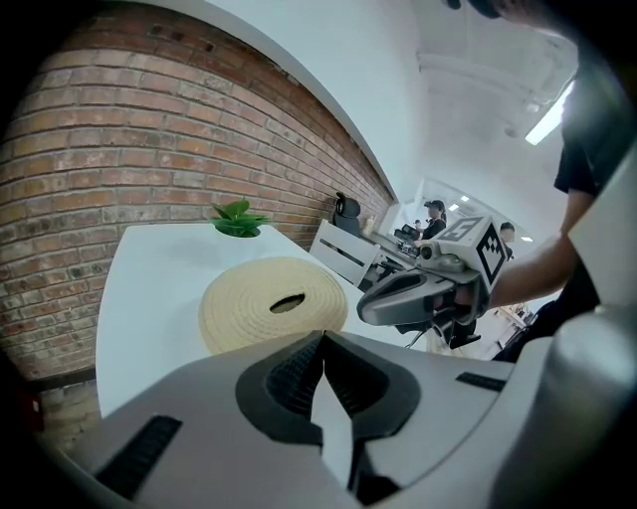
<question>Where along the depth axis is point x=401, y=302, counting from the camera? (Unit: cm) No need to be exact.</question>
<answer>That's 14 centimetres.</answer>
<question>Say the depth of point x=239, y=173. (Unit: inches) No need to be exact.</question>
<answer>21 inches.</answer>
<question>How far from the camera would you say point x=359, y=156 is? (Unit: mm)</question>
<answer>About 1102 millimetres.</answer>
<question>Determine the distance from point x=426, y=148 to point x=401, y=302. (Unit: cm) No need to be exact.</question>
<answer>They're about 336 centimetres apart.</answer>
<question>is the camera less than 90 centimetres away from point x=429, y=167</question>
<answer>no</answer>
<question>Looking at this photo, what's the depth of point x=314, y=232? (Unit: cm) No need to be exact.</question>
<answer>Roughly 116 centimetres from the viewpoint.</answer>
